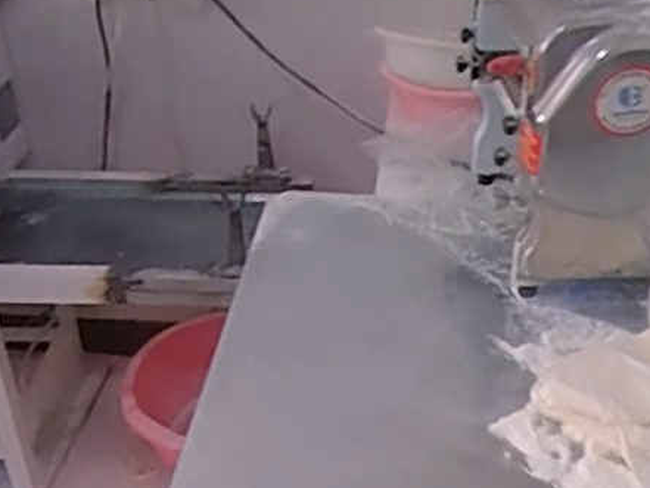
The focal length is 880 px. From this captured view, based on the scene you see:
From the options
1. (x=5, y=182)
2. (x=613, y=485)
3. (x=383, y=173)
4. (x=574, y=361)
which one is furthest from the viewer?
(x=5, y=182)

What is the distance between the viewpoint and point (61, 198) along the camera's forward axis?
68.54 inches

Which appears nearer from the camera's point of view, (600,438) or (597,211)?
(600,438)

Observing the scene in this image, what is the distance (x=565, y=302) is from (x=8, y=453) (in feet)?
3.883

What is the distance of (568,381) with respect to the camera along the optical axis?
92.6cm

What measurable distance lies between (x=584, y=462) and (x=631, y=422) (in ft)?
0.209

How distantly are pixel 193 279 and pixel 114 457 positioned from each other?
0.534 metres

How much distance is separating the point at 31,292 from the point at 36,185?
286mm

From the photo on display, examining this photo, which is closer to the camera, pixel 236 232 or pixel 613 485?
pixel 613 485

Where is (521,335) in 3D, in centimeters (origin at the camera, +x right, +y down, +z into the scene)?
(23.5, 11.0, 105.0)

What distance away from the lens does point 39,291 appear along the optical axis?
152.3 centimetres

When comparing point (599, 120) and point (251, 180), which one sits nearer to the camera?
point (599, 120)

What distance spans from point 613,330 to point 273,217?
1.558 feet

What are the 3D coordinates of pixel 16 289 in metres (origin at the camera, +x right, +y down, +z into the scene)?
(-0.510, 0.074, 1.515)

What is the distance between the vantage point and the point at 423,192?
1.362m

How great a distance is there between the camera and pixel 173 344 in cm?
196.2

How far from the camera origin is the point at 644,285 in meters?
1.089

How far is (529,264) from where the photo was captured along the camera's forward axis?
1062mm

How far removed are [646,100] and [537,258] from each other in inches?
9.71

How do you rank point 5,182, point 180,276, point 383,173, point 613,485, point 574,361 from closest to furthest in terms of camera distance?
1. point 613,485
2. point 574,361
3. point 383,173
4. point 180,276
5. point 5,182

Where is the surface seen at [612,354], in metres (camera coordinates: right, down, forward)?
(0.328, 0.126, 0.992)

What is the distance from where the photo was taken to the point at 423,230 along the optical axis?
1246 mm

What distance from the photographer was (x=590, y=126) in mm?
916
